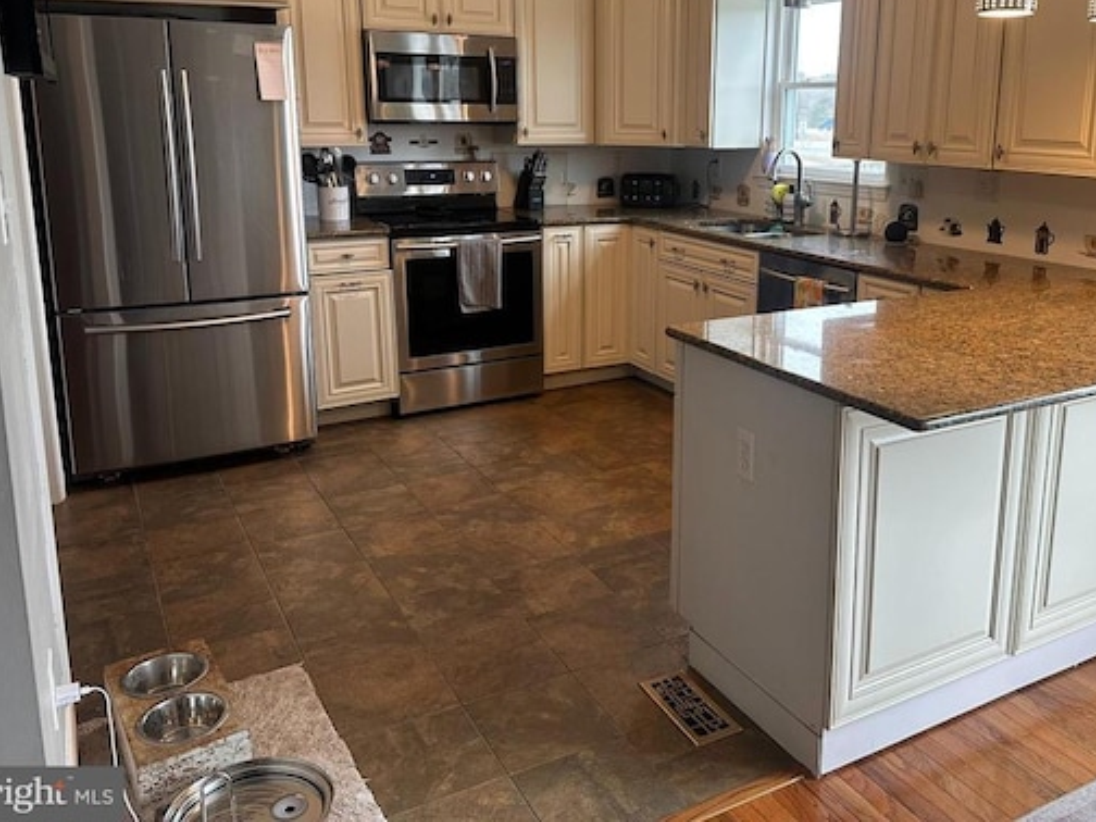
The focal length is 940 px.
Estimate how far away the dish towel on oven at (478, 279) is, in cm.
462.5
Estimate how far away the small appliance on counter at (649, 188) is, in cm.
552.7
